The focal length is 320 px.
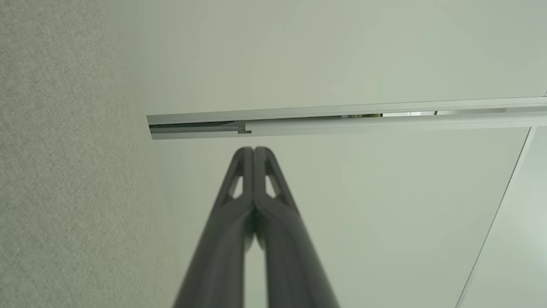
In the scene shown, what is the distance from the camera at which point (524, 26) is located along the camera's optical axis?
0.689 meters

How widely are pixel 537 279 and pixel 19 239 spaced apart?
1502 millimetres

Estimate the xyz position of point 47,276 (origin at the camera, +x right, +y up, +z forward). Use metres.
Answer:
(-0.154, -0.084, 0.201)

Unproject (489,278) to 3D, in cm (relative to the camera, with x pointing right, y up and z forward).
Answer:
(76.0, -43.9, 109.3)

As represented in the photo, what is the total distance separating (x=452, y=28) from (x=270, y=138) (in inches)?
19.60

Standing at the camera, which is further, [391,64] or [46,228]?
[391,64]

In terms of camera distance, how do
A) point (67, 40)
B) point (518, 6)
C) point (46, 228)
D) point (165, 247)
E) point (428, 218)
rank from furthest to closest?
point (428, 218) → point (518, 6) → point (165, 247) → point (67, 40) → point (46, 228)

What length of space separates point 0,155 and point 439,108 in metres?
0.842

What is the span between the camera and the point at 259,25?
0.711 m

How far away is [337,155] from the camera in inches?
34.87

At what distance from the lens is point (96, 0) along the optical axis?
0.294 metres

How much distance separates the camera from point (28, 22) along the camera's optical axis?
19.3cm

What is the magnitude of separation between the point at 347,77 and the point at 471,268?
0.807 m

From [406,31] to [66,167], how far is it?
29.28 inches

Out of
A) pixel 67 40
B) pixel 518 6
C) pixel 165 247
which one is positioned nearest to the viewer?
pixel 67 40

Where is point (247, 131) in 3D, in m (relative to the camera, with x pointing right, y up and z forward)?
(-0.071, 0.061, 0.852)

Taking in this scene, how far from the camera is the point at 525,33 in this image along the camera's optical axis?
2.285 feet

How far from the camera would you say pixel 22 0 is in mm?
189

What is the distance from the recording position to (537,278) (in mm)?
1107

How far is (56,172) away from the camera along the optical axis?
0.216m

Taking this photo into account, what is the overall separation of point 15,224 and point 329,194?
829 millimetres

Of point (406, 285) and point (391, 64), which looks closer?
point (391, 64)

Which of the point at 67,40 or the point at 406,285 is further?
the point at 406,285
